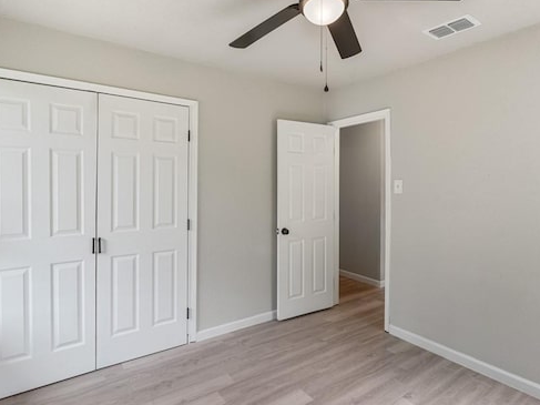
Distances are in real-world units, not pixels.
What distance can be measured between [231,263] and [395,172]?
1787mm

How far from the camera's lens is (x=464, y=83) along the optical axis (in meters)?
2.56

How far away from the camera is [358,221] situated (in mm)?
4999

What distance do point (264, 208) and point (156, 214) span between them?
1077 millimetres

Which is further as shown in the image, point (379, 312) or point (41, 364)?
point (379, 312)

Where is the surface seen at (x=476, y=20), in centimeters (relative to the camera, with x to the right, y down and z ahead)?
(136, -119, 212)

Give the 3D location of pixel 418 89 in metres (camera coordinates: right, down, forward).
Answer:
(1.32, -1.00, 2.88)

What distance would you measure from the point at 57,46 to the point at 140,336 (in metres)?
2.28

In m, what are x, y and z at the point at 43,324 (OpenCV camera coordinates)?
(-1.57, 0.85, 2.37)

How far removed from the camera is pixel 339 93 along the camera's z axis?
3652mm

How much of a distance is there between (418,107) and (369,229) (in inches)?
90.2

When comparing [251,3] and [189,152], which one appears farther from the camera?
[189,152]

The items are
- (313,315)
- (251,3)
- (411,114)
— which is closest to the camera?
(251,3)

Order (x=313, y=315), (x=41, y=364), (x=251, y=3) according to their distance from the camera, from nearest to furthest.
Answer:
(x=251, y=3) → (x=41, y=364) → (x=313, y=315)

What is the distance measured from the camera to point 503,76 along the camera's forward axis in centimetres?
232

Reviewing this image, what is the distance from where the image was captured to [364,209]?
4904 millimetres

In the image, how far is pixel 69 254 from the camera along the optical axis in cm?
244

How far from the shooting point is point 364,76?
10.6 feet

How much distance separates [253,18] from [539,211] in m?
2.31

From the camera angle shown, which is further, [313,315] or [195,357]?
[313,315]

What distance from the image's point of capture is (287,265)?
3.45 m

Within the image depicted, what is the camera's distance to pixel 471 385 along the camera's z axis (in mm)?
2320

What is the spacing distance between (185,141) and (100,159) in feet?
2.27
